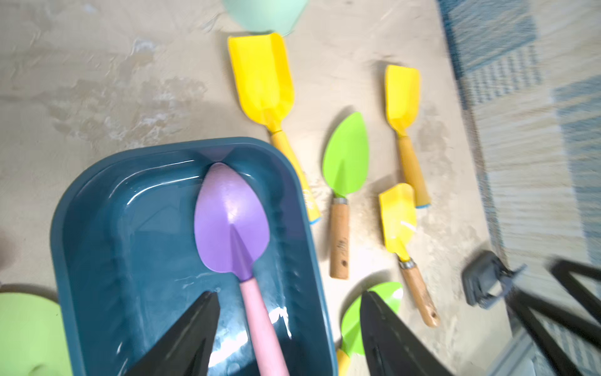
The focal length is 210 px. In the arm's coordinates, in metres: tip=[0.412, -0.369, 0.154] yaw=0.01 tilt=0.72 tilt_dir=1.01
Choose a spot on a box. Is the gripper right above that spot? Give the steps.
Box: pixel (84, 208)
Spot straight below the gripper: (236, 251)
Error right in the image ≈ -0.105 m
Error up in the image ≈ 0.040 m
Image right, in the arm's axes = (cos(yaw), sin(yaw)) = (cos(0.01), sin(0.01)) = (1.000, 0.010)
Image up, in the arm's axes = (-sin(yaw), cos(yaw)) = (-0.010, 1.000)
Move = error right * image right + error up * image up = -0.105 * (1.000, 0.010) + 0.040 * (-0.010, 1.000) = (-0.105, 0.039) m
New position = tip + move = (0.412, -0.369) + (-0.105, 0.039) = (0.307, -0.330) m
Length of the move = sqrt((-0.105)^2 + 0.039^2) = 0.112 m
Lined up (within 0.02 m)? 0.112 >= 0.02, so no
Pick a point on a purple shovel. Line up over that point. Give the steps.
Purple shovel: pixel (231, 220)
Spot straight below the gripper: (236, 251)
Error right in the image ≈ -0.008 m
Error up in the image ≈ 0.029 m
Image right, in the arm's axes = (cos(yaw), sin(yaw)) = (cos(0.01), sin(0.01)) = (1.000, 0.010)
Image up, in the arm's axes = (-sin(yaw), cos(yaw)) = (-0.010, 1.000)
Move = error right * image right + error up * image up = -0.008 * (1.000, 0.010) + 0.029 * (-0.010, 1.000) = (-0.008, 0.029) m
New position = tip + move = (0.412, -0.369) + (-0.008, 0.029) = (0.404, -0.340) m
Length of the move = sqrt((-0.008)^2 + 0.029^2) = 0.030 m
Lined up before the move (within 0.02 m)? 0.030 >= 0.02, so no
